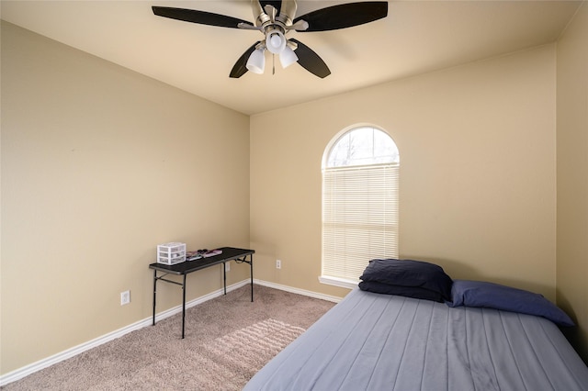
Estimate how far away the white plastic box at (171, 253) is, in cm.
271.3
